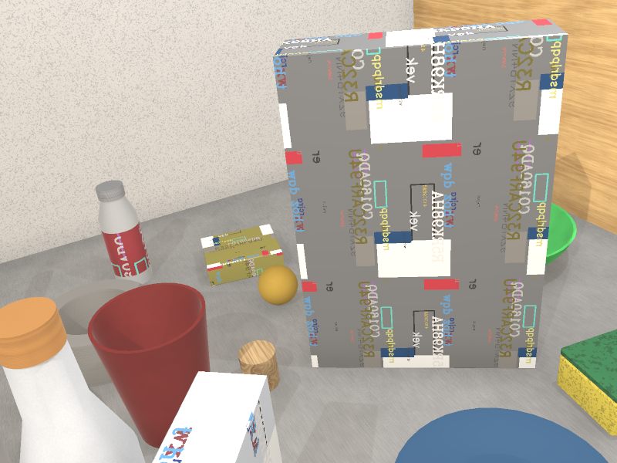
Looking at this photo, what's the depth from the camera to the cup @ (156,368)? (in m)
Maybe 0.442 m.
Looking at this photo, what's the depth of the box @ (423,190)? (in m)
Maybe 0.463 m.
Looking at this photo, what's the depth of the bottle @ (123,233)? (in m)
Maybe 0.686 m.
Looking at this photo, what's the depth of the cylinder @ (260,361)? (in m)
Maybe 0.526 m.
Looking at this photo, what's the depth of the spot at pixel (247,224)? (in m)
Maybe 0.832 m.
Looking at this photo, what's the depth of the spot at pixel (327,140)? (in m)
Maybe 0.452 m.
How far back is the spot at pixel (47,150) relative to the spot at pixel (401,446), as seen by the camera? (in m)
0.302 m, approximately.
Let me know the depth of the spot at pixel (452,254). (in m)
Depth: 0.487 m.
